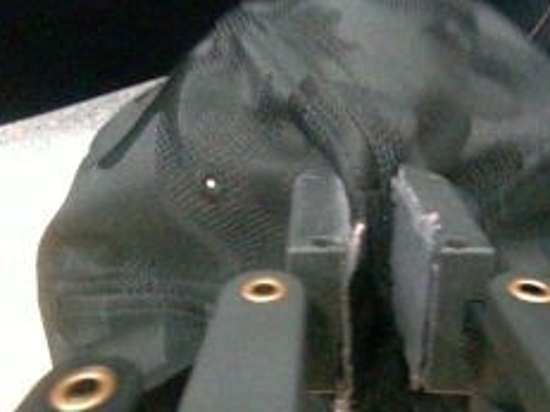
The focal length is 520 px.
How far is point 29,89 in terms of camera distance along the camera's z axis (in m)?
1.009

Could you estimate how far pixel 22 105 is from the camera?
1.019 m

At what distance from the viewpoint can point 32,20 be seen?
0.935 metres

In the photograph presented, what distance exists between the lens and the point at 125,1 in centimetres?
101.9

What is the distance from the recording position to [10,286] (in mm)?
403

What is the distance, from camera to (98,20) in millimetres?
1009

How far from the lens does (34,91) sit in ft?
3.338

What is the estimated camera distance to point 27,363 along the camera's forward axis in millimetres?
358

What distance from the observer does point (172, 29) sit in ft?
3.690
